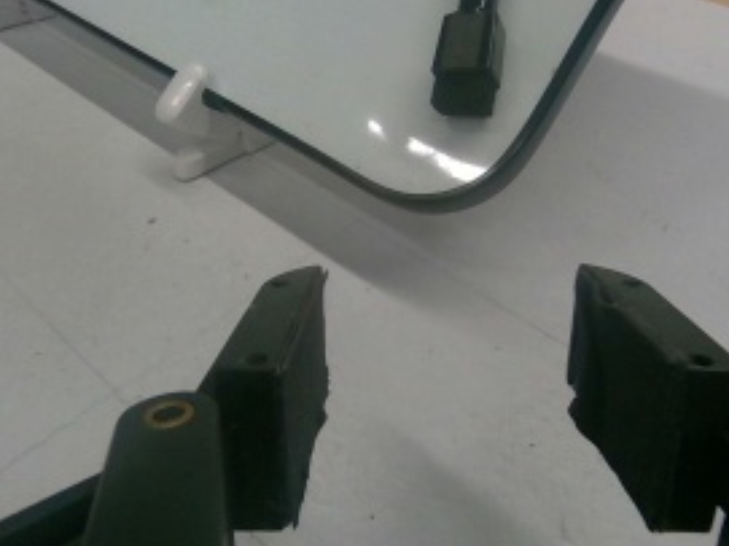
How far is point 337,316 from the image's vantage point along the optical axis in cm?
17.2

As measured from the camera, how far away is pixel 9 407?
0.154 meters

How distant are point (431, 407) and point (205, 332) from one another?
0.068 meters

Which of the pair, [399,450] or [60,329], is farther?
[60,329]

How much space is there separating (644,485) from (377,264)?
0.121 m

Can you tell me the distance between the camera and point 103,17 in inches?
9.12

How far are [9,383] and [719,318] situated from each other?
0.204m

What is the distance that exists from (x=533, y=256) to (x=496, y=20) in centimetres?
7.6

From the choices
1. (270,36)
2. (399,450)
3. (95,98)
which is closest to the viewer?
(399,450)

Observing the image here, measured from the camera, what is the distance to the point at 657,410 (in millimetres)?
72

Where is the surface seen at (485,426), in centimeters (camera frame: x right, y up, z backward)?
(3.1, -3.9, -14.7)

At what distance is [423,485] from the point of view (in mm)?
136

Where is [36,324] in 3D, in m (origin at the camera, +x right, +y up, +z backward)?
(-0.094, -0.015, -0.172)

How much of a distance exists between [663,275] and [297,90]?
0.131 m

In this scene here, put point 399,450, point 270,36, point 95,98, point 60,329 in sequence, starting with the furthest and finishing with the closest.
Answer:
point 95,98
point 270,36
point 60,329
point 399,450

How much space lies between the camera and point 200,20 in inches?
8.17

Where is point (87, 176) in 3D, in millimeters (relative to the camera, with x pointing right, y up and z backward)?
(-101, 35, -219)

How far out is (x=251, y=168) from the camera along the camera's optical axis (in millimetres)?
222

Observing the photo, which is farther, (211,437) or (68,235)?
(68,235)

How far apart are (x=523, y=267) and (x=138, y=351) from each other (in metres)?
0.118

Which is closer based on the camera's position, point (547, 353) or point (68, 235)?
point (547, 353)

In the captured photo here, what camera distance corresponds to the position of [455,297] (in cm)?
17.8

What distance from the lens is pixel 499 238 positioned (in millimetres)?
196
